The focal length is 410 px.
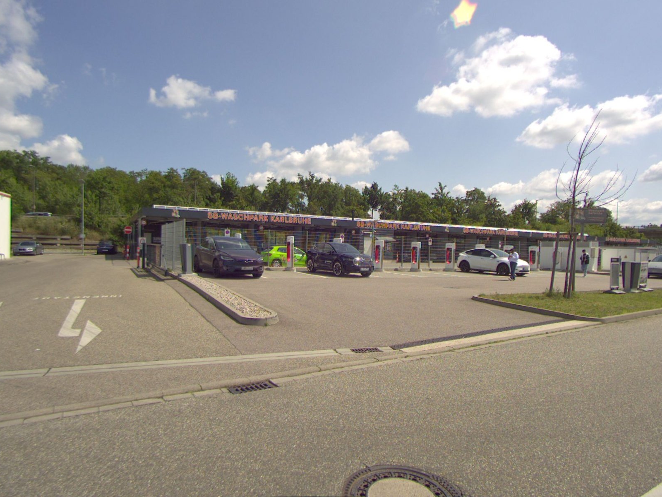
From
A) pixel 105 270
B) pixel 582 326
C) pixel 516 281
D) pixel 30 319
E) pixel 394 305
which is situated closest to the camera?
pixel 30 319

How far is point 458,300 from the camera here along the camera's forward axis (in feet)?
39.3

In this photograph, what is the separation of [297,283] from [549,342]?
8660 mm

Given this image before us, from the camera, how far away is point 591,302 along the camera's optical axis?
38.0ft

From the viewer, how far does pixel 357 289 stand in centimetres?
1346

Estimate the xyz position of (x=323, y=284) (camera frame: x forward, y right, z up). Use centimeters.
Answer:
(1426, -26, -121)

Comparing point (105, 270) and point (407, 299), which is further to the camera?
point (105, 270)

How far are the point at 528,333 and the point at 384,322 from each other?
2.73m

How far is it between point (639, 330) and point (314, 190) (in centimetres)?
7068

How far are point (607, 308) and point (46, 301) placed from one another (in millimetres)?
13775

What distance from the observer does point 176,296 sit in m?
10.3

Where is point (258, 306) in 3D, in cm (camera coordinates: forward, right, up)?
(856, -154, -118)

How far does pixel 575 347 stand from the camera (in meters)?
6.88

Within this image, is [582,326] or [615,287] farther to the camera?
[615,287]

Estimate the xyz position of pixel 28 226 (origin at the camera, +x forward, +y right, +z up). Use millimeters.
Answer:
(45793, -35024, 2476)

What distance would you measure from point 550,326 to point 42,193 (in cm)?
8070

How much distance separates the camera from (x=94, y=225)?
50306 millimetres

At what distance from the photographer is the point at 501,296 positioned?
12.2 m

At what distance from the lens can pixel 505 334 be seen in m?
7.86

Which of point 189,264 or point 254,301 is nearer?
point 254,301

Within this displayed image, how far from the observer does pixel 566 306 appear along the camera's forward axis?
1103 cm

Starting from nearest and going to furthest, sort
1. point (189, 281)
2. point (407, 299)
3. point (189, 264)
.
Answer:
point (407, 299) < point (189, 281) < point (189, 264)

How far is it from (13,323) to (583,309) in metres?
12.5
